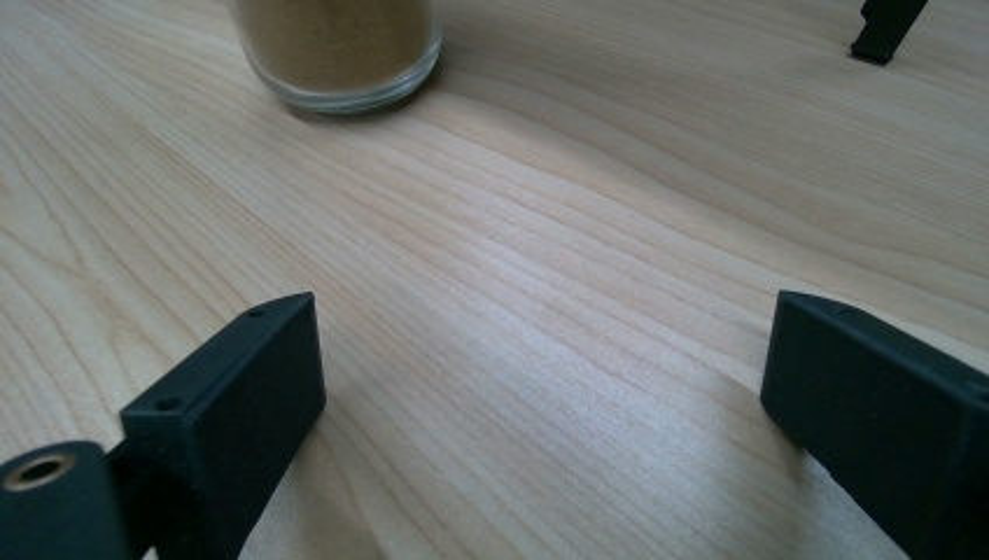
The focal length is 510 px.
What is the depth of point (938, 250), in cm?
16.9
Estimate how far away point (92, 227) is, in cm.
17.0
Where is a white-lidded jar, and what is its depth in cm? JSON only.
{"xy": [339, 54], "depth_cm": 18.6}
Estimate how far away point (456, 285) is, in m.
0.157
